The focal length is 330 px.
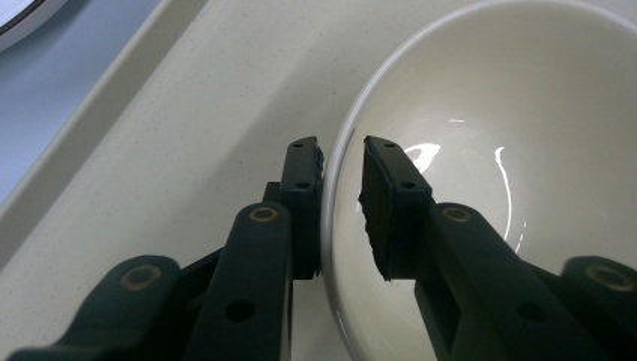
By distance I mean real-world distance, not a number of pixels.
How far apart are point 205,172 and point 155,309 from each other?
8.6 cm

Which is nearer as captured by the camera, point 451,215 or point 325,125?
point 451,215

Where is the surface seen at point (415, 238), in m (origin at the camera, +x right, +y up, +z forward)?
(0.023, -0.014, 0.079)

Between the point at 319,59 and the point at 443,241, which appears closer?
the point at 443,241

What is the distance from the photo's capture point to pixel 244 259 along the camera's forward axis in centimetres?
6.2

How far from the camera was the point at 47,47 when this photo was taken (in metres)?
0.13

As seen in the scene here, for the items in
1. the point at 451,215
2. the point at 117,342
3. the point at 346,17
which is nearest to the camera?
the point at 117,342

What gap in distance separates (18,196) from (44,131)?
0.095 feet

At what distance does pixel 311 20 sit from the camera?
142 millimetres

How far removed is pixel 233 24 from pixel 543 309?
140mm

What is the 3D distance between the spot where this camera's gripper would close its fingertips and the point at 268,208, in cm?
3.8

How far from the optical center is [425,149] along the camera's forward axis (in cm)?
13.9

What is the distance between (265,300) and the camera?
0.05 m

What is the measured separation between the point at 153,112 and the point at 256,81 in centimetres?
4.3

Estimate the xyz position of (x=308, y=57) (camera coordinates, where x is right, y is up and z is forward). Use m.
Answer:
(-0.004, 0.053, 0.141)

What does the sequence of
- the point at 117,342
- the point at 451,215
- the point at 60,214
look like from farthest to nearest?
the point at 60,214 → the point at 451,215 → the point at 117,342

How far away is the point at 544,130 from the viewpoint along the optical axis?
0.12m

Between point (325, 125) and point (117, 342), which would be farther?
point (325, 125)

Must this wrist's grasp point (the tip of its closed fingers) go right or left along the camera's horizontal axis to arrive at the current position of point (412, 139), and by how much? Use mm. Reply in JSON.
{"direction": "right", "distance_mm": 34}

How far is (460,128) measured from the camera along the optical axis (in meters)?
0.13

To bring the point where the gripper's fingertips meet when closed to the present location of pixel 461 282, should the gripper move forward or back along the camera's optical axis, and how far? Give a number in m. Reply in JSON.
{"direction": "back", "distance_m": 0.051}

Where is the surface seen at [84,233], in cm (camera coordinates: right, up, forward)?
(-9.1, -2.1, 12.5)

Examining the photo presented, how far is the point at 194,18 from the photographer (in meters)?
0.13

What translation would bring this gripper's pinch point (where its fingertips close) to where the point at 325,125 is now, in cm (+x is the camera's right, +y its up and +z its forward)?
(-0.2, 1.9, 3.5)

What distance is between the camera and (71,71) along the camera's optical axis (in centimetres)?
12.8

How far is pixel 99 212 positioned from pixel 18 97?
0.177 feet

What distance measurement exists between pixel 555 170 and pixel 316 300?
110mm
